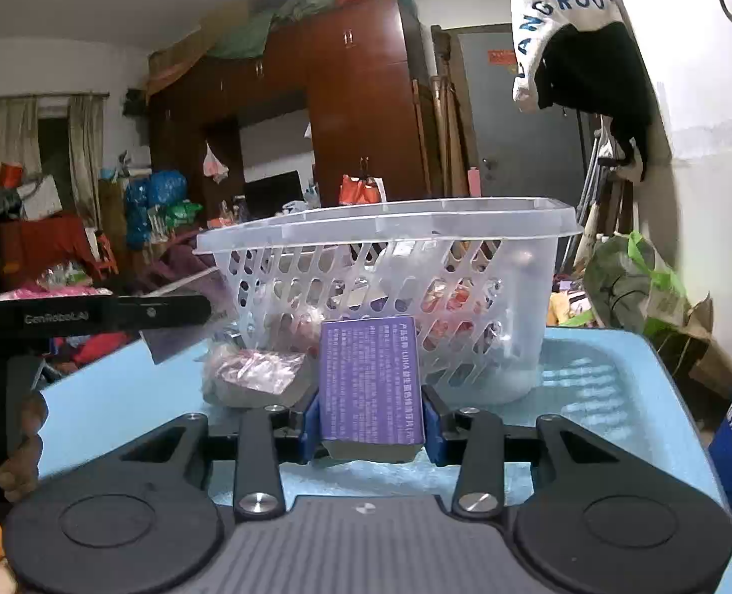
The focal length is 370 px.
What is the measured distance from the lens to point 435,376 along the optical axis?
0.788 feet

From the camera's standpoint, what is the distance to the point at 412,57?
2194 mm

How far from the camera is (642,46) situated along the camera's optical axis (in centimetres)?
74.4

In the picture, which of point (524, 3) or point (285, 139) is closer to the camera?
point (524, 3)

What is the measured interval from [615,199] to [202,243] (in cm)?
159.9

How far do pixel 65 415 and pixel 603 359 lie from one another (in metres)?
0.490

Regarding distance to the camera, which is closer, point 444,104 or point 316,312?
point 316,312

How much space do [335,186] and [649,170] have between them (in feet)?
6.696

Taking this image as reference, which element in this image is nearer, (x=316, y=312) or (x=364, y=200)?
(x=316, y=312)

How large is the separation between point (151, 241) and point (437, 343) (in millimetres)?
3364

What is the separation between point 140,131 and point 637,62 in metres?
4.327

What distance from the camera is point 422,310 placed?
0.740ft

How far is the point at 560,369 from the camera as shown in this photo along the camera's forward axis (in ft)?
0.868

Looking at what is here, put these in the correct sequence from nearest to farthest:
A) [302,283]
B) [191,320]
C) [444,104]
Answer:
[191,320], [302,283], [444,104]

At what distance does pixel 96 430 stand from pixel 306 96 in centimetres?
274.3

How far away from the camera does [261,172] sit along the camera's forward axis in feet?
10.892

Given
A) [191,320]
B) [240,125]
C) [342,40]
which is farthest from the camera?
[240,125]

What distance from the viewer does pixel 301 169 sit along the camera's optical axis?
314.4 centimetres

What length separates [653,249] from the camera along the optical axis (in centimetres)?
55.9

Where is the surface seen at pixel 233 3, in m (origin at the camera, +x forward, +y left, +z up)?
(2.398, 1.191, 2.615)

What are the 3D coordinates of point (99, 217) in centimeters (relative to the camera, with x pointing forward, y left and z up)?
(306.0, 274.2, 82.6)

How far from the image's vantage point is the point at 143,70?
313.9 centimetres

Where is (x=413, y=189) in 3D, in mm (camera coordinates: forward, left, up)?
(2380, -312, 711)
